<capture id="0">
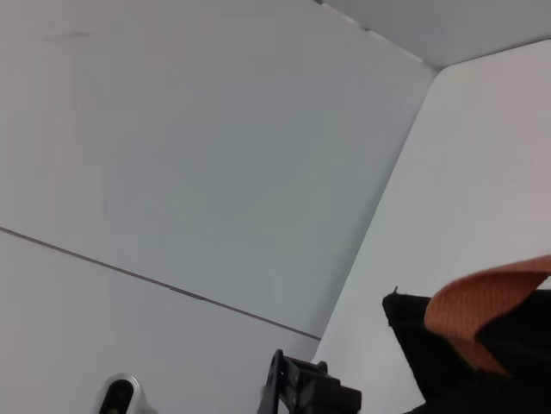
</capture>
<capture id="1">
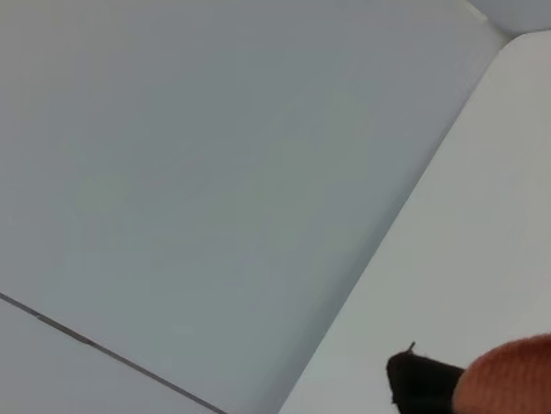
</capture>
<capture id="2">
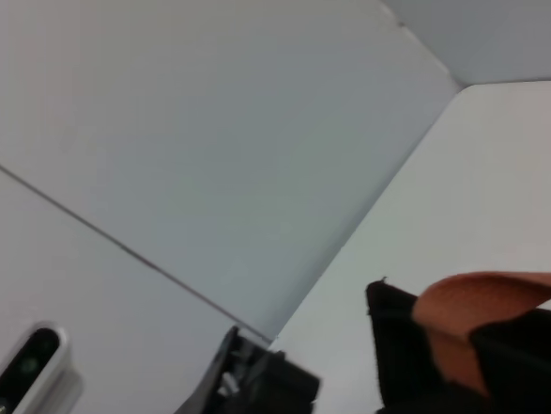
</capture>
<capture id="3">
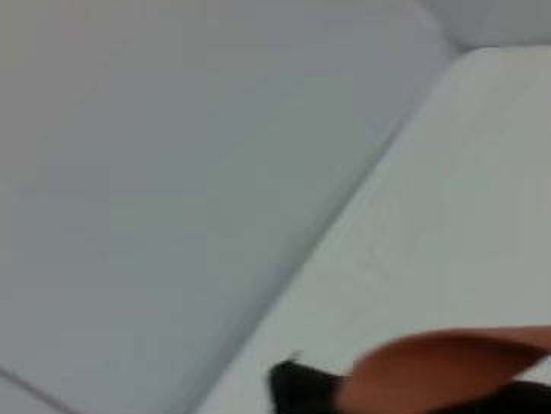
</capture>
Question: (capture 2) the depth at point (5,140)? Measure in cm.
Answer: 58.9 centimeters

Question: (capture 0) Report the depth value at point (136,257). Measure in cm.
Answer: 64.9 centimeters

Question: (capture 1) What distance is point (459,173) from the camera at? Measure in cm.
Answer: 69.7 centimeters

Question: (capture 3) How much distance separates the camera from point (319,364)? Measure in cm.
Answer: 63.5 centimeters

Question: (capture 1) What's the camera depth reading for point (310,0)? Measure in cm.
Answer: 69.5 centimeters

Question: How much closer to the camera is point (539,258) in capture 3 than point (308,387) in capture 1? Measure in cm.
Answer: 17.4 centimeters

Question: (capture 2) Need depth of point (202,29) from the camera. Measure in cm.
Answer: 62.9 centimeters

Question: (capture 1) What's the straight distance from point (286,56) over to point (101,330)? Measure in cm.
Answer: 27.4 centimeters

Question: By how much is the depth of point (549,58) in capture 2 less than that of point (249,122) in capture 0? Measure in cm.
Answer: 9.9 centimeters

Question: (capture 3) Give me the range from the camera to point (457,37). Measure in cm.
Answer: 76.4 centimeters

